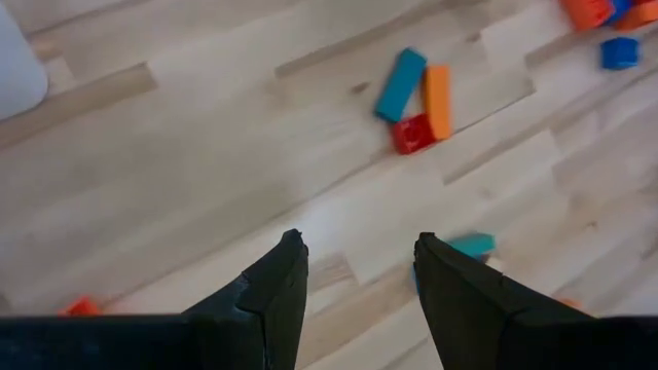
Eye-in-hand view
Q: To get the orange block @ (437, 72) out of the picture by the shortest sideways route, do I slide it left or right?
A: right
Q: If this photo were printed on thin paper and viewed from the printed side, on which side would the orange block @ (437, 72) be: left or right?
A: right
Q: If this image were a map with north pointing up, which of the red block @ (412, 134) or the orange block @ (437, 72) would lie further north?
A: the orange block
